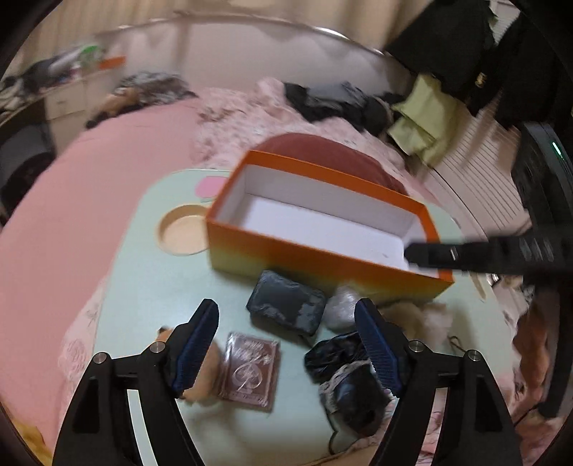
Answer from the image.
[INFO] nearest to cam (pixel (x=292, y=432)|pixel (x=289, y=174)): pixel (x=292, y=432)
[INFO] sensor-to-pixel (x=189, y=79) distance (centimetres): 96.8
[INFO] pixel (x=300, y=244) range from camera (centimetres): 16.1
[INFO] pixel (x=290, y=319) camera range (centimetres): 16.5
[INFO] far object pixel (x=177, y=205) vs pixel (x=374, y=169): pixel (x=374, y=169)
